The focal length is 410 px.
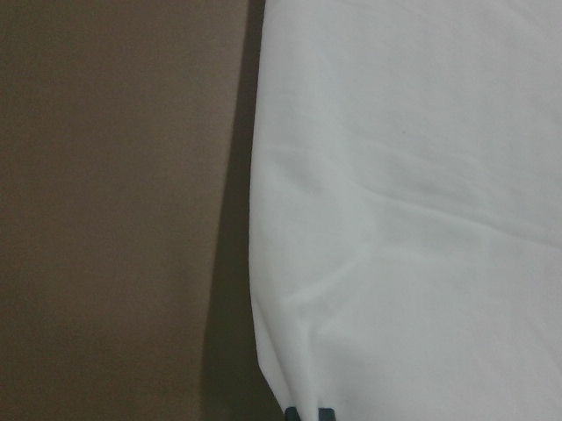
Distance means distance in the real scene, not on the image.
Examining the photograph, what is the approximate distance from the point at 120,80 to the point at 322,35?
101 mm

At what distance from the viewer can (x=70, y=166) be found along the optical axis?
15.1cm

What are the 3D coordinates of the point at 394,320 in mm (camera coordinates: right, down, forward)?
(52, 50, 188)

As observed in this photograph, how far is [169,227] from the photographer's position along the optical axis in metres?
0.160

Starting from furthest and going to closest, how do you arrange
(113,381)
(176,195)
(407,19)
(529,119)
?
(529,119), (407,19), (176,195), (113,381)

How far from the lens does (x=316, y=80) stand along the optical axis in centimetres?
19.7

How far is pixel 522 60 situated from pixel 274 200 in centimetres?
20.7

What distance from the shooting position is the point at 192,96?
0.175 metres

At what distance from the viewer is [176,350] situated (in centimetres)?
15.2

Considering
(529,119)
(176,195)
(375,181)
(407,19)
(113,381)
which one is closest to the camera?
(113,381)

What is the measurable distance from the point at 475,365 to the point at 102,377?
0.558 feet

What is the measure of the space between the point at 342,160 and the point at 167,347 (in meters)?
0.112

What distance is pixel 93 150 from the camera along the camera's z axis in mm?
156

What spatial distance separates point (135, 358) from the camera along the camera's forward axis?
0.482 feet

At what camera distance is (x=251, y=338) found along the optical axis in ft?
0.537

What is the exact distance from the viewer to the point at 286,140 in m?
0.185

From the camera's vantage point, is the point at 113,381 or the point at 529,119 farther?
the point at 529,119

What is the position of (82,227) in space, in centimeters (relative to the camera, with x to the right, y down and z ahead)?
(-7.3, 0.5, 14.9)

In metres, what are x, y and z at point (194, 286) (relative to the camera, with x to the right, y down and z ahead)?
(-0.034, 0.029, 0.159)

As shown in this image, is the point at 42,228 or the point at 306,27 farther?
the point at 306,27

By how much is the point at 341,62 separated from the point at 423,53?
5.8 cm

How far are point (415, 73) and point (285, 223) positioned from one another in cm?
12.0
